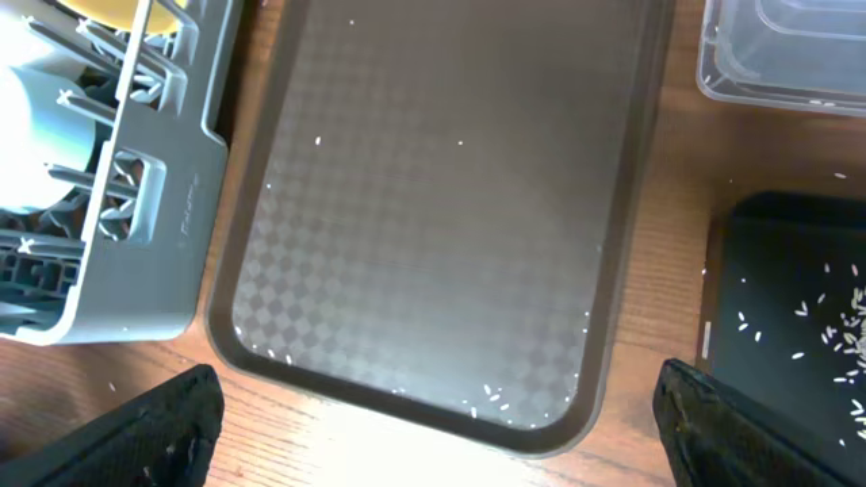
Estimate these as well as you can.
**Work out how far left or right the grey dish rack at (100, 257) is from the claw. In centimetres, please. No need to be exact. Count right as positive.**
-22

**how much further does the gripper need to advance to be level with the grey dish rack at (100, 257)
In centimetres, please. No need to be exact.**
18

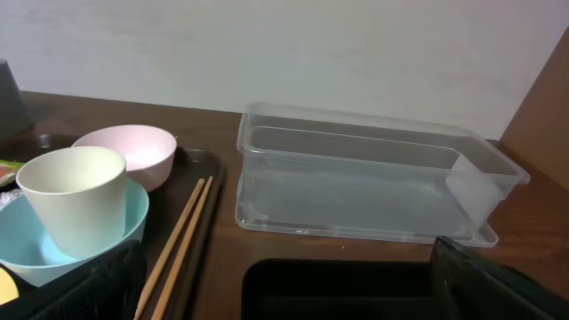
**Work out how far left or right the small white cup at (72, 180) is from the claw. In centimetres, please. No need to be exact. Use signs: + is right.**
-19

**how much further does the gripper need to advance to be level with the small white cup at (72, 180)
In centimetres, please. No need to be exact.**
16

